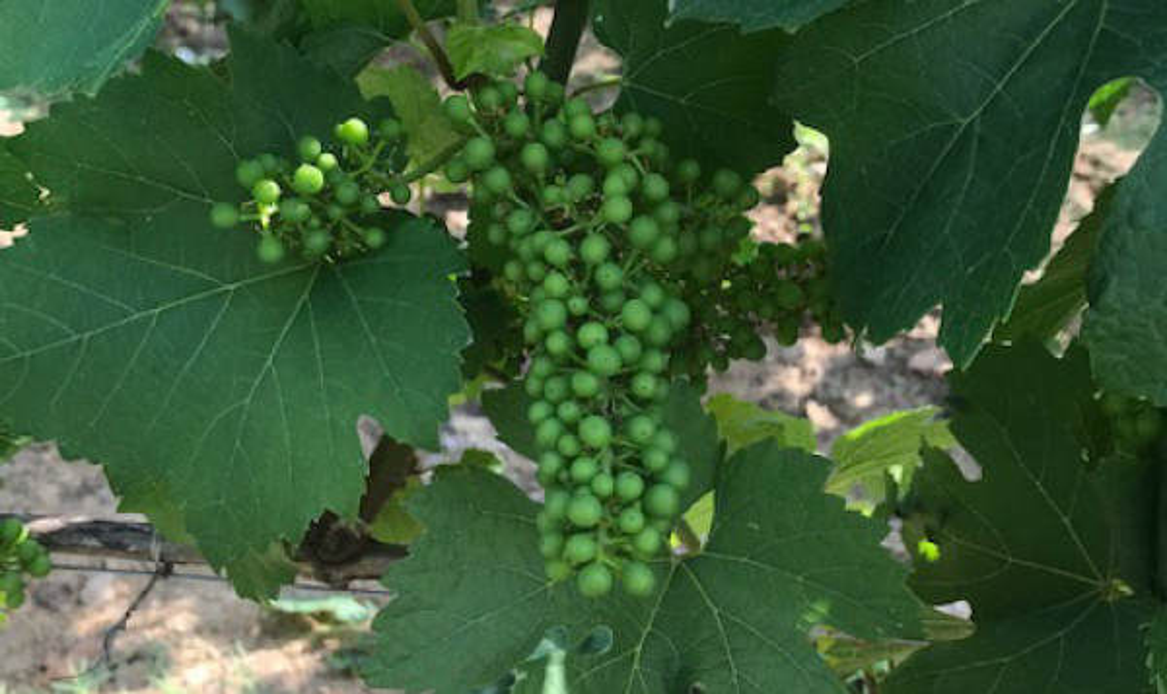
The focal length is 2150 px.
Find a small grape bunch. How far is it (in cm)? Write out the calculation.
Location: (598, 306)
Opposite edges: (555, 84), (633, 593)
Size in the image = sqrt((633 - 555)^2 + (593 - 84)^2) = 515 px
Real size ≈ 12.8 cm
Distance from the camera = focal length * real size / size in the image = 2150 * 12.8 / 515 = 53.4 cm
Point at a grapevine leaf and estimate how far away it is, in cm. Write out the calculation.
Location: (1059, 282)
Opposite edges: (1010, 341), (1113, 185)
Size in the image = sqrt((1113 - 1010)^2 + (341 - 185)^2) = 187 px
Real size ≈ 5.8 cm
Distance from the camera = focal length * real size / size in the image = 2150 * 5.8 / 187 = 66.7 cm
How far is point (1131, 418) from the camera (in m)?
0.61
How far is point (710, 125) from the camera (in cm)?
59.7
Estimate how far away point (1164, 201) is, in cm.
51.2
